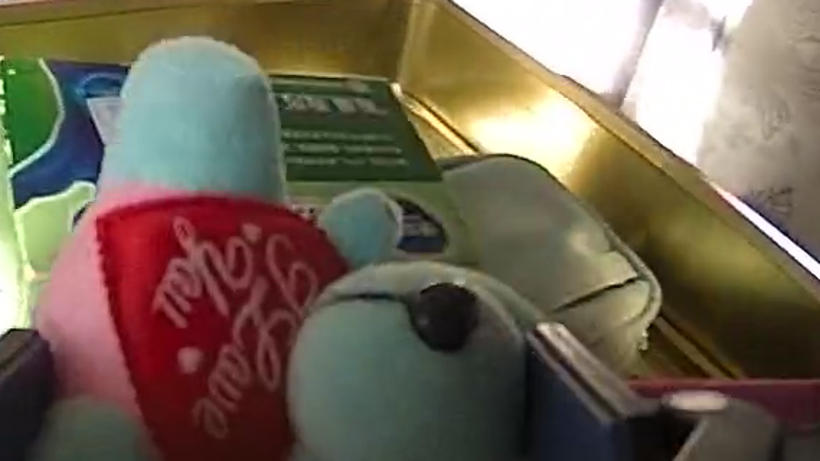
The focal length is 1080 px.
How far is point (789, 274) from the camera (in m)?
0.332
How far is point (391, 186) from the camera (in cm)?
30.3
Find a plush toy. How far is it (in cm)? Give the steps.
Pixel: (179, 291)
Endpoints: (41, 296), (287, 394)
Span in pixels = sqrt((287 - 41)^2 + (394 - 296)^2) = 265 px
Real span: about 3.6 cm
Distance = focal length * real span / span in pixels = 1080 * 3.6 / 265 = 14.7 cm
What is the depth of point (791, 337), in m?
0.331
